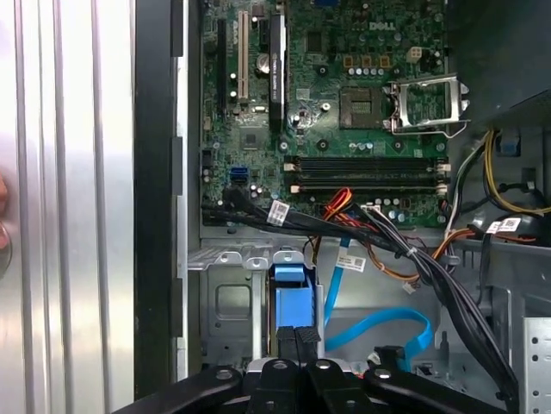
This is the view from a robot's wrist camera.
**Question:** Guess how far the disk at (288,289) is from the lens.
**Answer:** 8 inches

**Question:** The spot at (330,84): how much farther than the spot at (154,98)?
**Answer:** 6 inches

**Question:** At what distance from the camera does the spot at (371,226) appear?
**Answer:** 11 inches

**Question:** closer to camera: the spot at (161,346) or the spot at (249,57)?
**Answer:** The spot at (161,346)

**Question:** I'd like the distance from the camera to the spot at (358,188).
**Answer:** 13 inches

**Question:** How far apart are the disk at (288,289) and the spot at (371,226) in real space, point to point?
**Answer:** 5 inches

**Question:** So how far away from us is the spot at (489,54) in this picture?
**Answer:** 11 inches

